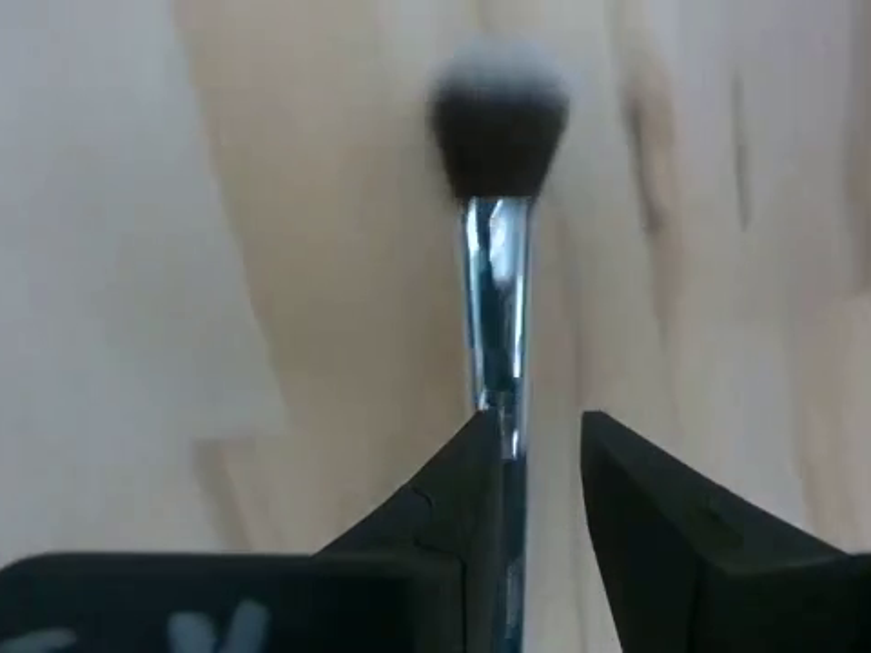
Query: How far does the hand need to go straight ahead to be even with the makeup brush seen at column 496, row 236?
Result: 1.5 centimeters
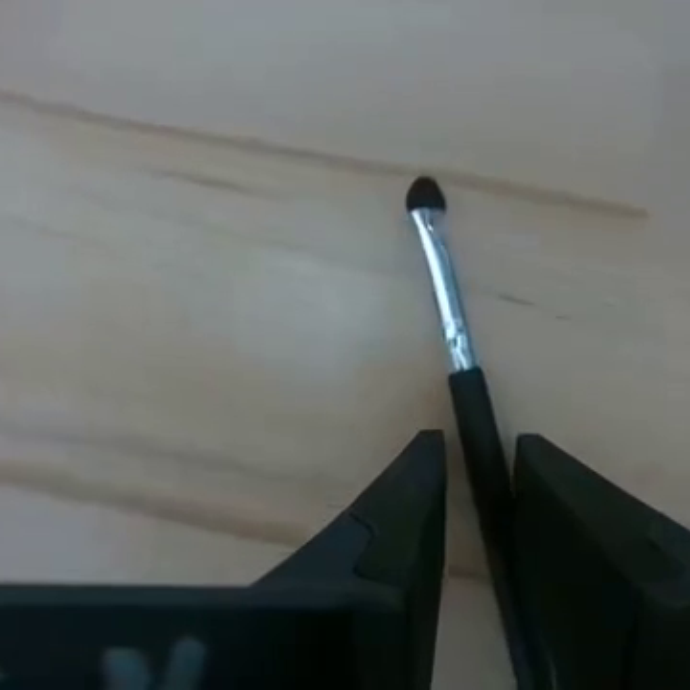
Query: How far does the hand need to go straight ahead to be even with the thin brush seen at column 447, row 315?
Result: 0.7 centimeters
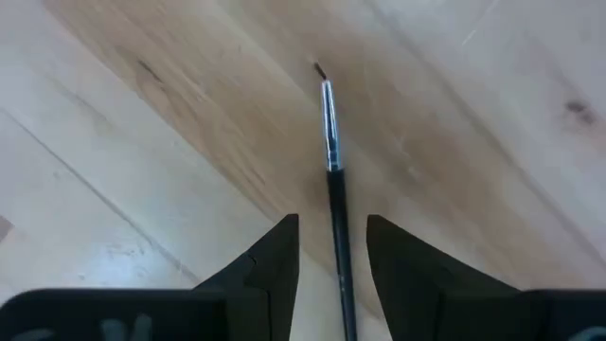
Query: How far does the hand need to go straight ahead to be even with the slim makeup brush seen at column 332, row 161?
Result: 0.5 centimeters
